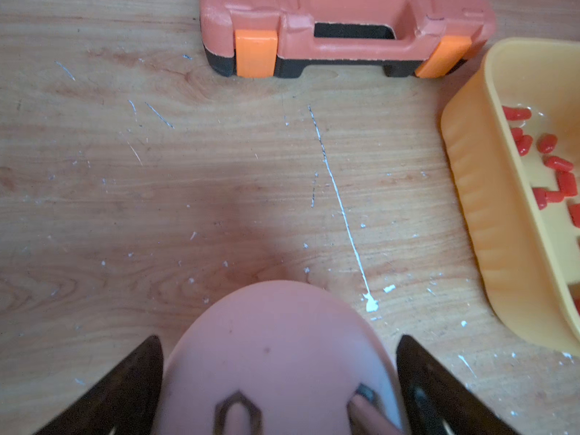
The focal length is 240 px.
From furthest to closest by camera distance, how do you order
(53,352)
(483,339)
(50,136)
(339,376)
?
(483,339) > (50,136) > (53,352) > (339,376)

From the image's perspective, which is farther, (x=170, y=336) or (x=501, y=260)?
(x=501, y=260)

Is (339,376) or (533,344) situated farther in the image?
(533,344)

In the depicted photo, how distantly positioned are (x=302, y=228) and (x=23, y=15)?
0.307m

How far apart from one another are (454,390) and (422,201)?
19.0 cm

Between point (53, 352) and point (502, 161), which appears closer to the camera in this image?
point (53, 352)

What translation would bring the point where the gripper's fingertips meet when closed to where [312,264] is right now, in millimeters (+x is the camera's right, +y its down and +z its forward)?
(23, -13, 103)

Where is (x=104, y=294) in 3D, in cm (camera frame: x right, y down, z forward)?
(-12.9, 5.0, 16.5)

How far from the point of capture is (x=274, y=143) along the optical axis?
218 mm

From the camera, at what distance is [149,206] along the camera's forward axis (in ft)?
0.605

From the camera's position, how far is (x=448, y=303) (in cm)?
21.4

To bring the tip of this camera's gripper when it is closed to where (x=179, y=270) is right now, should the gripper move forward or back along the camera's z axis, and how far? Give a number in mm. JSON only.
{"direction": "forward", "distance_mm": 82}

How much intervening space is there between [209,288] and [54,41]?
0.809 ft

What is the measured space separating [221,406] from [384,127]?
25.0 centimetres

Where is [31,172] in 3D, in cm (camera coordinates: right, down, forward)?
(-19.6, -3.2, 17.3)

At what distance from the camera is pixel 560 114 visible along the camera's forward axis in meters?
0.271

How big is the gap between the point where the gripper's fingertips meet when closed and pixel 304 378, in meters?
0.027

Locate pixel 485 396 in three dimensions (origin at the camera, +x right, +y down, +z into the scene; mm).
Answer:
(152, 131, 201)

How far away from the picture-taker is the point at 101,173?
18.3 centimetres

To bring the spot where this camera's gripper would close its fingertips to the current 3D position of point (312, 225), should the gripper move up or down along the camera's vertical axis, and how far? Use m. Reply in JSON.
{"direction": "up", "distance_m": 0.042}

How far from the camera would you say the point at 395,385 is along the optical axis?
7.9 centimetres

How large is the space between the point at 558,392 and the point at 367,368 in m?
0.256

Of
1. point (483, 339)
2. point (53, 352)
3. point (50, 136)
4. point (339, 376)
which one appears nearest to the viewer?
point (339, 376)

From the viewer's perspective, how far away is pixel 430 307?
210mm

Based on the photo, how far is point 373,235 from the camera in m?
0.216

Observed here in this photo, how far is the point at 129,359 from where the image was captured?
0.080m

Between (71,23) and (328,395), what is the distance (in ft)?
1.087
